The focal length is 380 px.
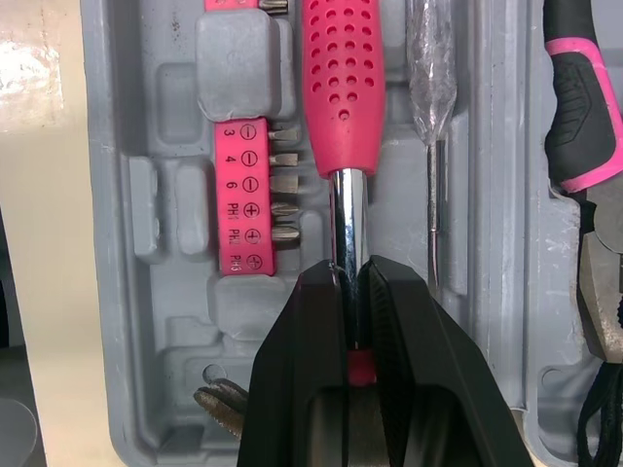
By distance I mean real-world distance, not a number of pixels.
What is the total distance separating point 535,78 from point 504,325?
76 millimetres

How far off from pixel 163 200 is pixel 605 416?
15.8cm

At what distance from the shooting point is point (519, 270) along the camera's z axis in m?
0.120

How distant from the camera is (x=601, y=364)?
0.123 meters

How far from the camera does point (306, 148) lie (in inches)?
4.83

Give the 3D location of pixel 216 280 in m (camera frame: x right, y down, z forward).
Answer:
(-0.031, 0.015, 0.124)

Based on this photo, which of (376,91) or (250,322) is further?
(250,322)

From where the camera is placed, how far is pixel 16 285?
138mm

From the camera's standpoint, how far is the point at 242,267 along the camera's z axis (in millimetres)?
122

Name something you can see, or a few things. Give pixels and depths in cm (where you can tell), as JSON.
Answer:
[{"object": "pink bit strip", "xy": [241, 194], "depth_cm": 11.9}, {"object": "clear-handled driver", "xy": [430, 67]}]

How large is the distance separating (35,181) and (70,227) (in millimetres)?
21

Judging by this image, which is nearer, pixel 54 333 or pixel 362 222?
pixel 362 222

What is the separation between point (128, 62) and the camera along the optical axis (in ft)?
0.390

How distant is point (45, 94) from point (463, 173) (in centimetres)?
14.5

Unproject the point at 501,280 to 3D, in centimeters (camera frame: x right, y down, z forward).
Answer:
(5.9, 1.4, 11.9)

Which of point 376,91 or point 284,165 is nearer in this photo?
point 376,91

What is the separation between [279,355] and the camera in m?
0.067

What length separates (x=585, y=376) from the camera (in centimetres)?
12.4
